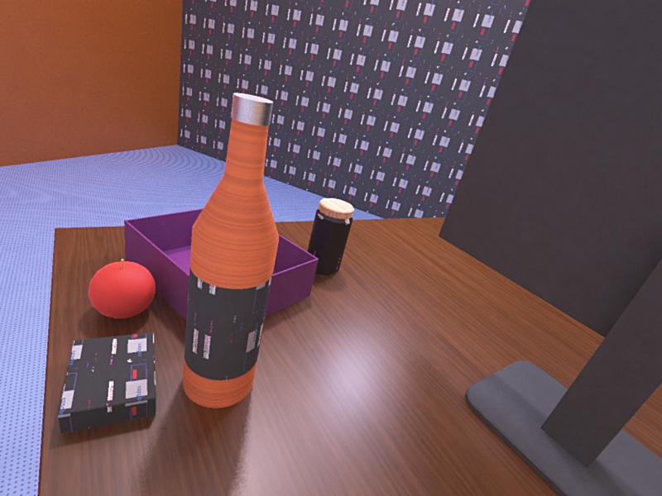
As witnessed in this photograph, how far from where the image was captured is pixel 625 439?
0.455 metres

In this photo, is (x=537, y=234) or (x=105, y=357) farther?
(x=537, y=234)

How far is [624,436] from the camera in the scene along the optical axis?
1.508 ft

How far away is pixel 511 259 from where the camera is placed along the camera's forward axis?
1.565 feet

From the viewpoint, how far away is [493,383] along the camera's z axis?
1.616ft

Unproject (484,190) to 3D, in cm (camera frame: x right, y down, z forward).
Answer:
(21.0, -7.9, 49.9)

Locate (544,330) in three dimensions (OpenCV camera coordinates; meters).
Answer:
(0.389, 0.150, 0.666)

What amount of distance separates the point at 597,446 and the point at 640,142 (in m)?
0.321

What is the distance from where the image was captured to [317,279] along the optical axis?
25.47 inches

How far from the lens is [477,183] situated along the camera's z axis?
50.6 centimetres

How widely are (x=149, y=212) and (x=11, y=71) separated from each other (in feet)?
3.615

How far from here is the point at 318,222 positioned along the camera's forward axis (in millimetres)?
625

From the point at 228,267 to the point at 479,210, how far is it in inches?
14.30

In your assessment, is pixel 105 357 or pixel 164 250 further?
pixel 164 250

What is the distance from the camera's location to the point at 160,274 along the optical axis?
50.0 centimetres

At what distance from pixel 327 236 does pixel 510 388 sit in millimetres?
351

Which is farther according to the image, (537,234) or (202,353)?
(537,234)
